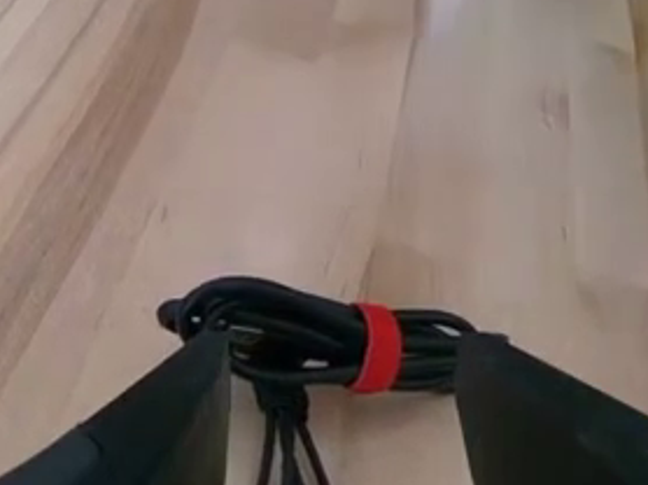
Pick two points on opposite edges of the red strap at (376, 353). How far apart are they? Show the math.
Real size ≈ 2.9 cm
Endpoints: (374, 393), (379, 307)
Apparent size = sqrt((379 - 374)^2 + (393 - 307)^2) = 86 px
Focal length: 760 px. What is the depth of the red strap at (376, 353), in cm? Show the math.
Depth = focal length * real size / apparent size = 760 * 2.9 / 86 = 25.6 cm
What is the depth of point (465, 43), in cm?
43.1
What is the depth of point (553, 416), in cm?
7.8
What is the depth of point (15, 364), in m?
0.258
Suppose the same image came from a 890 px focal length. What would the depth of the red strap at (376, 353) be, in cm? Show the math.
Depth = focal length * real size / apparent size = 890 * 2.9 / 86 = 30.0 cm
